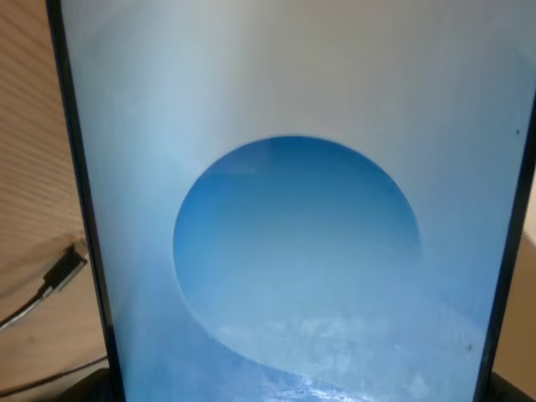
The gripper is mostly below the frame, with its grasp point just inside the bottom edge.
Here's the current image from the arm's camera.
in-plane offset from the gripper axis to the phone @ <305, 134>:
Right: 0.1 inches, up: 2.3 inches
